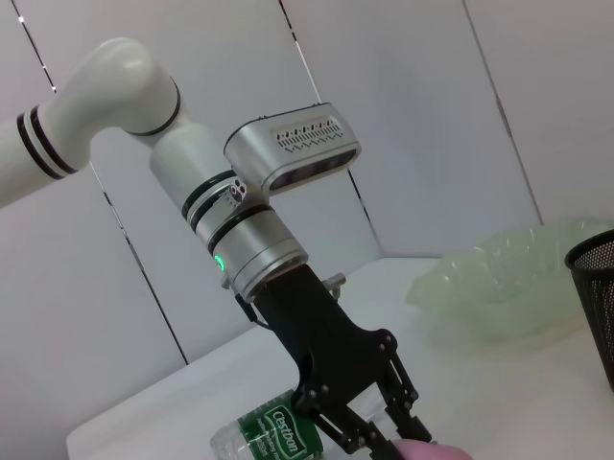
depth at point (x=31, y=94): 863 millimeters
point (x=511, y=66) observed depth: 673 millimeters
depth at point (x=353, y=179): 1083 millimeters
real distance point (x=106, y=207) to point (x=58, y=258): 103 millimeters
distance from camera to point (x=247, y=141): 400 millimeters
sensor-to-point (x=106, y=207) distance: 905 millimeters
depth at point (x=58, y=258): 875 millimeters
